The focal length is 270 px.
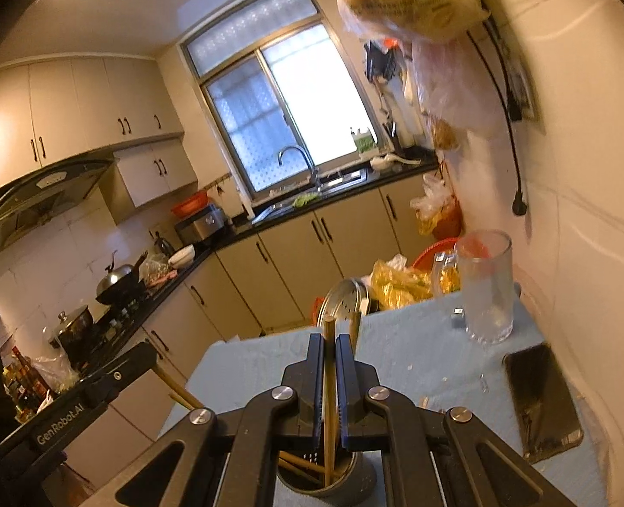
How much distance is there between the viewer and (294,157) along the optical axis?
197.6 cm

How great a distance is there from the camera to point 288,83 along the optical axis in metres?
1.714

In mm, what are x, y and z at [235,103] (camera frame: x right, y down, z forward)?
(-633, -1234, 1872)

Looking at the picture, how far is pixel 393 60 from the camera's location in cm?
101.4

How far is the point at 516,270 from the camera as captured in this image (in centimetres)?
57.0

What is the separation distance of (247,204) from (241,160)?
1.686 ft

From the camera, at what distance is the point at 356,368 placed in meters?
0.092

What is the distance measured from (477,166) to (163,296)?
1433 mm

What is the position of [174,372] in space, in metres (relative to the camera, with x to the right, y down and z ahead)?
(-0.680, 0.566, 1.076)

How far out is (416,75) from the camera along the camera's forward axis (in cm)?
42.3

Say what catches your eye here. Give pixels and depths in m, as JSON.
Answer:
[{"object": "grey holder", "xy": [358, 486], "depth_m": 0.180}]

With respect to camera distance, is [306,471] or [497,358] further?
[497,358]

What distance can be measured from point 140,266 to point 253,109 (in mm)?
1439

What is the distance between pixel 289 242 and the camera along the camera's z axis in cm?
152.5

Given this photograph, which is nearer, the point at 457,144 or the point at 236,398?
the point at 236,398

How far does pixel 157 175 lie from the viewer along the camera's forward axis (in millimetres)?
1625

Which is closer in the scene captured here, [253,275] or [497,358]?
[497,358]

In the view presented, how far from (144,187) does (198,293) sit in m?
0.828
